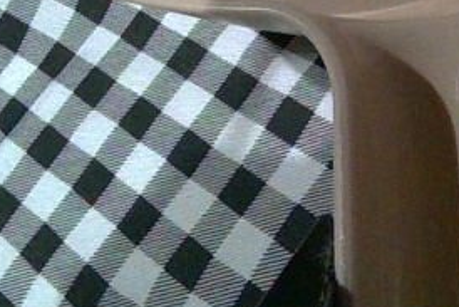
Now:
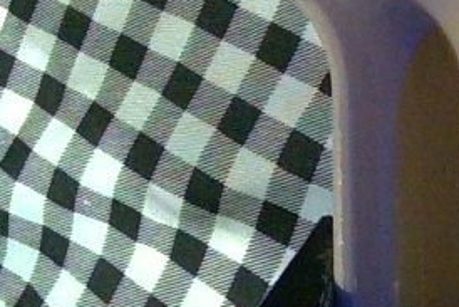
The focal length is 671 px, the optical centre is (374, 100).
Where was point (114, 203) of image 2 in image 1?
[84, 270]
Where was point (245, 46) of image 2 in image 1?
[256, 117]
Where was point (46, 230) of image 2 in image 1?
out of view
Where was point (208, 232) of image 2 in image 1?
out of view
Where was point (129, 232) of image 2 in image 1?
out of view
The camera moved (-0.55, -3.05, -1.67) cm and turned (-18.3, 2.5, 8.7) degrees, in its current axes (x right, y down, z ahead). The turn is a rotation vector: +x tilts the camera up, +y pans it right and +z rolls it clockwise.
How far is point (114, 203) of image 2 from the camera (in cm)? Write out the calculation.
Match in image 1: (84, 270)
Lens distortion: small
Corrected for the turn = (84, 270) rotated by (18.3, -2.5, -8.7) degrees = (73, 97)
Shift in y = 97 - 203 = -106 px
Pixels from centre = 97 - 100 = -3 px
Depth = (focal length × move down - pixels from centre × move ahead) / shift = (671 × (-3.05) - (-3) × (-1.67)) / (-106) = (-2046.55 - 5.01) / (-106) = -2051.56 / (-106) = 19.4 cm
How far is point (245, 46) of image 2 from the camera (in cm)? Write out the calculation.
Match in image 1: (256, 117)
Lens distortion: small
Corrected for the turn = (256, 117) rotated by (18.3, -2.5, -8.7) degrees = (207, -82)
Shift in y = -82 - 46 = -128 px
Pixels from centre = -82 - 100 = -182 px
Depth = (focal length × move down - pixels from centre × move ahead) / shift = (671 × (-3.05) - (-182) × (-1.67)) / (-128) = (-2046.55 - 303.94) / (-128) = -2350.49 / (-128) = 18.4 cm
